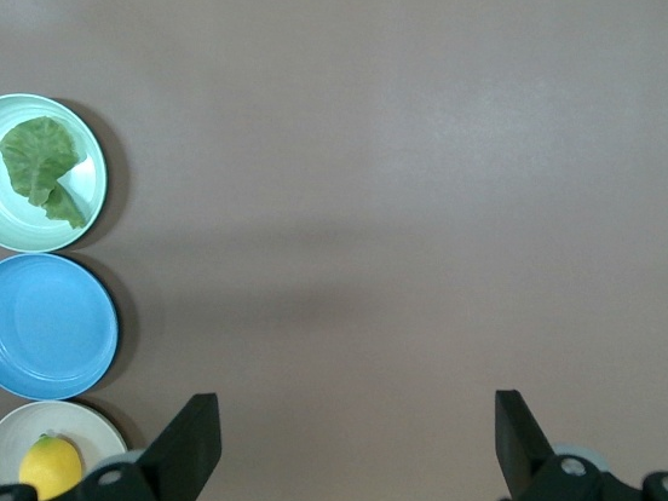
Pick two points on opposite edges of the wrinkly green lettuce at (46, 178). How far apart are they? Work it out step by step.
Physical size: about 13.1 cm
Edges: (28, 120), (60, 219)
Size in pixels = sqrt((60 - 28)^2 + (219 - 120)^2) = 104 px
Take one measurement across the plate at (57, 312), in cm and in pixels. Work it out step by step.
Physical size: about 19.1 cm
Edges: (58, 255), (58, 398)
Size in pixels = 398 - 255 = 143 px
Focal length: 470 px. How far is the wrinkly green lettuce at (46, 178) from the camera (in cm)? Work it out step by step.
Distance = focal length * physical size / size in pixels = 470 * 13.1 / 104 = 59.2 cm
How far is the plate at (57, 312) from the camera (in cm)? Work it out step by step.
Distance = focal length * physical size / size in pixels = 470 * 19.1 / 143 = 62.8 cm
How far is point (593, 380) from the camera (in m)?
0.62
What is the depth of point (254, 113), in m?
0.59
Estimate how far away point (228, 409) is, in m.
0.64
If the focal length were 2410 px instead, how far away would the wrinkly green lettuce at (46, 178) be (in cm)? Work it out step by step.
Distance = focal length * physical size / size in pixels = 2410 * 13.1 / 104 = 303.6 cm
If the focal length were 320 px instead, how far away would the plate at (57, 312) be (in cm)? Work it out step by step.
Distance = focal length * physical size / size in pixels = 320 * 19.1 / 143 = 42.7 cm
